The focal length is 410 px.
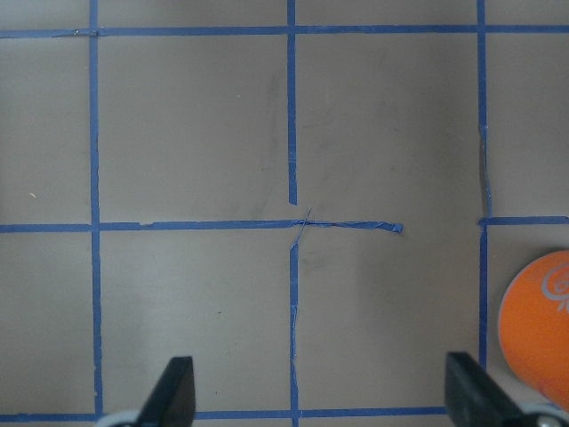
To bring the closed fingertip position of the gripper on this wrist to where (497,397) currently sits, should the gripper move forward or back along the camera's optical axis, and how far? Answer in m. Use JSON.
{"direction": "back", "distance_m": 0.047}

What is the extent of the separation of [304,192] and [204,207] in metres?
0.125

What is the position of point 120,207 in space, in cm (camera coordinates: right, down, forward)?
(-20.4, -0.9, 50.9)

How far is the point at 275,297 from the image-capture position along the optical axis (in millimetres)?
516

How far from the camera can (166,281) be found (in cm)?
51.3

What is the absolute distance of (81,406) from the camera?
0.515m

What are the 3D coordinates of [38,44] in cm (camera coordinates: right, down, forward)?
(-30.2, -20.8, 50.2)

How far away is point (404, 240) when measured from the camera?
20.33 inches

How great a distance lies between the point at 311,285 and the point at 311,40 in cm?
30.2

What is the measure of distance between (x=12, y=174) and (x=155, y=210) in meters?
0.181

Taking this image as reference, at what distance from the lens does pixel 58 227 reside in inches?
20.02

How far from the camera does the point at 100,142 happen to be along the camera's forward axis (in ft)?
1.663

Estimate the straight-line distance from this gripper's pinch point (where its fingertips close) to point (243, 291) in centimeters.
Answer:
36.2

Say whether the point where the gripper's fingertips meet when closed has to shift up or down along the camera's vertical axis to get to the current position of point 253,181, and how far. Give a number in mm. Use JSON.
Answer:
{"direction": "up", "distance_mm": 99}

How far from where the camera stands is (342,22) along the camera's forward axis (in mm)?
508

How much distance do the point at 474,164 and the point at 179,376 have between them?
0.484 meters

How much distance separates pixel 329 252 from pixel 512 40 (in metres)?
0.349

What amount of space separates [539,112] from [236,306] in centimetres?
44.9

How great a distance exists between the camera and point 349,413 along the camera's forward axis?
51.9 cm

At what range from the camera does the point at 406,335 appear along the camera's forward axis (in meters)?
0.519

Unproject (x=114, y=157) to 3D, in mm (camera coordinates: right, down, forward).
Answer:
(-211, -71, 508)

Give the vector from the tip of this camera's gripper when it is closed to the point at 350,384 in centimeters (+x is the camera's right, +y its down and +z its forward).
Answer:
(7.0, 15.6, 35.9)
